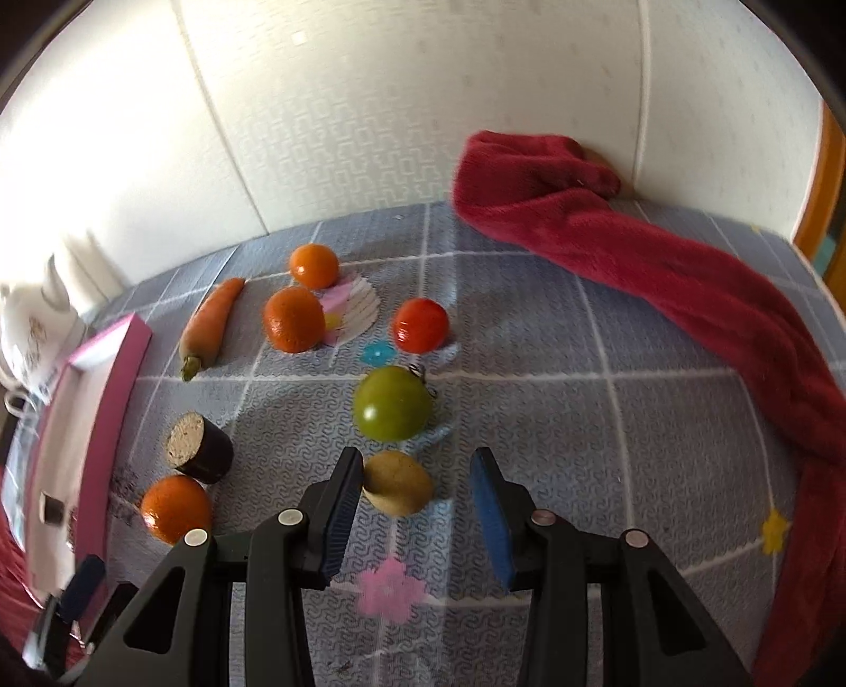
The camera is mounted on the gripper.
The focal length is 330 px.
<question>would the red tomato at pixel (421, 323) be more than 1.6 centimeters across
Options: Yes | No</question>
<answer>Yes</answer>
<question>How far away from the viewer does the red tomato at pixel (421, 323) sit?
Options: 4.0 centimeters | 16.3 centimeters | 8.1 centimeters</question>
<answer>16.3 centimeters</answer>
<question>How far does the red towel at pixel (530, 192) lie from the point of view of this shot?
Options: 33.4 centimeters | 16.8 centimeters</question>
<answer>16.8 centimeters</answer>
